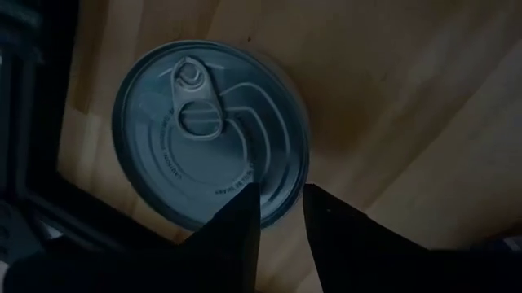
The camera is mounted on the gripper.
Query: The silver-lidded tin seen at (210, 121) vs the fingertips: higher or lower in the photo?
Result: higher
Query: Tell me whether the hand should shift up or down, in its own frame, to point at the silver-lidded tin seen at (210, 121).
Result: up
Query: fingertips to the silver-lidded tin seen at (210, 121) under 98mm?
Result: yes
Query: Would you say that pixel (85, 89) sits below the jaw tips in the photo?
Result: no
